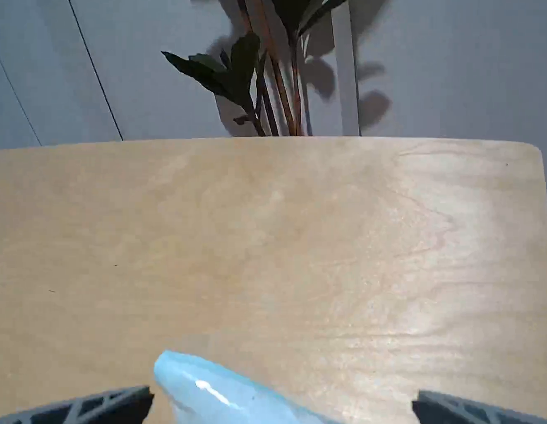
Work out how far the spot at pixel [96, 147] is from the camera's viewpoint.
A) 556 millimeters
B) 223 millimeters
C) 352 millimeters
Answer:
A
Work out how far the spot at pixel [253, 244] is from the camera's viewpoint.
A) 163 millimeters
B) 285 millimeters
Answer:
B
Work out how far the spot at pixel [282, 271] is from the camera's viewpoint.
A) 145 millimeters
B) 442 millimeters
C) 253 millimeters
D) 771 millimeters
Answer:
C
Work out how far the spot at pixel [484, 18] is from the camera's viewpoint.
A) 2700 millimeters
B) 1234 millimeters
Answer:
B
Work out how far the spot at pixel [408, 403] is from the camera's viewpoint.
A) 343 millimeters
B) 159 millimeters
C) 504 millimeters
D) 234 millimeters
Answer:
B
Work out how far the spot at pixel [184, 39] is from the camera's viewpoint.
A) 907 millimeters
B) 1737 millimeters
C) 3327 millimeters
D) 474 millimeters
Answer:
B
